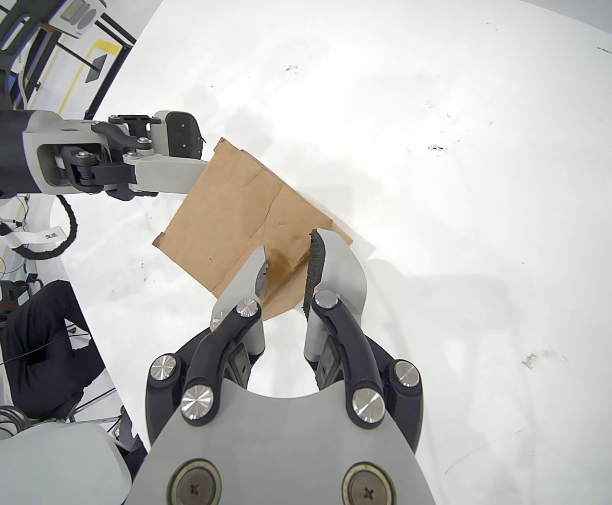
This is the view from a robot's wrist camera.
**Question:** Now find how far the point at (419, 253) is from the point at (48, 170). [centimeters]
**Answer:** about 25.0 centimeters

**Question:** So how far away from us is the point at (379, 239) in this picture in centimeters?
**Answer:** about 18.1 centimeters

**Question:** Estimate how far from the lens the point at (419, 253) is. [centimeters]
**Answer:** about 16.7 centimeters

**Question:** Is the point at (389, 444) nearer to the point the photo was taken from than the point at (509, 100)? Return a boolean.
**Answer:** true

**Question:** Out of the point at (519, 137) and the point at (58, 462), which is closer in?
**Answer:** the point at (519, 137)

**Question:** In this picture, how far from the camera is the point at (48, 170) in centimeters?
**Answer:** about 13.4 centimeters

